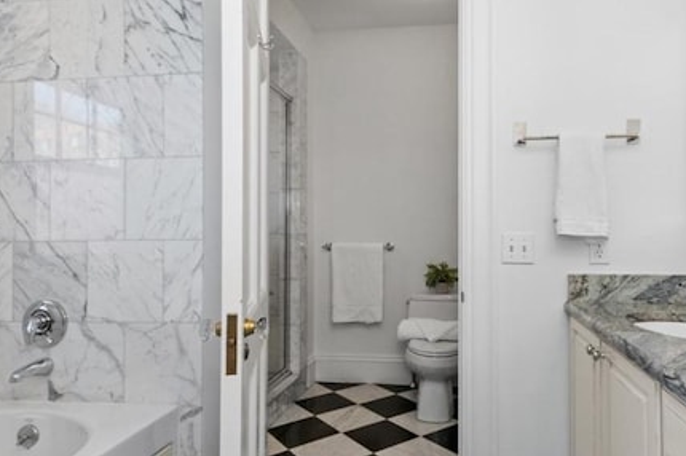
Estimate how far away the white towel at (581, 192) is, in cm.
168.0
